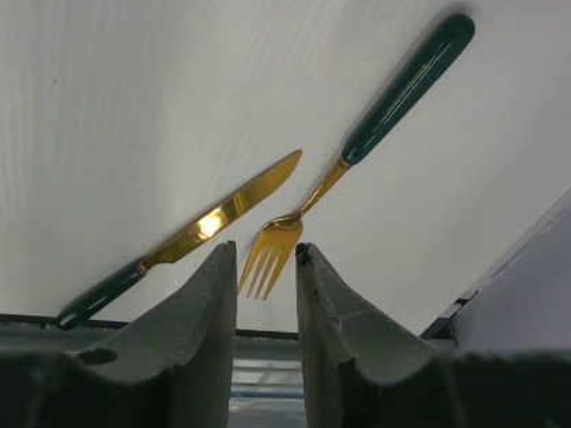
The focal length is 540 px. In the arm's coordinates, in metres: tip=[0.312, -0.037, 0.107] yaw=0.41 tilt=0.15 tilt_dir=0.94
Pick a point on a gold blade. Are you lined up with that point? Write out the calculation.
Gold blade: at (268, 180)
Going straight down, the gripper lands at: (236, 56)
Gap right in the picture: about 0.012 m
Gap up in the picture: about -0.072 m
Picture right, in the arm's axes = (cos(yaw), sin(yaw)) = (cos(0.41), sin(0.41)) = (0.917, 0.399)
Picture up, in the arm's axes = (-sin(yaw), cos(yaw)) = (-0.399, 0.917)
Move = gap right * picture right + gap up * picture up = 0.012 * (0.917, 0.399) + (-0.072) * (-0.399, 0.917) = (0.040, -0.061) m
Goal = tip + move = (0.312, -0.037) + (0.040, -0.061) = (0.352, -0.098) m
Length of the move = sqrt(0.040^2 + (-0.061)^2) = 0.073 m
Lined up (within 0.02 m)? 0.073 >= 0.02, so no
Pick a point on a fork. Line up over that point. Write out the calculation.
Fork: at (277, 238)
Going straight down, the gripper lands at: (236, 56)
Gap right in the picture: about 0.017 m
Gap up in the picture: about -0.119 m
Picture right, in the arm's axes = (cos(yaw), sin(yaw)) = (cos(0.41), sin(0.41)) = (0.917, 0.399)
Picture up, in the arm's axes = (-sin(yaw), cos(yaw)) = (-0.399, 0.917)
Move = gap right * picture right + gap up * picture up = 0.017 * (0.917, 0.399) + (-0.119) * (-0.399, 0.917) = (0.063, -0.102) m
Goal = tip + move = (0.312, -0.037) + (0.063, -0.102) = (0.375, -0.139) m
Length of the move = sqrt(0.063^2 + (-0.102)^2) = 0.120 m
Lined up before moving (within 0.02 m)? 0.120 >= 0.02, so no
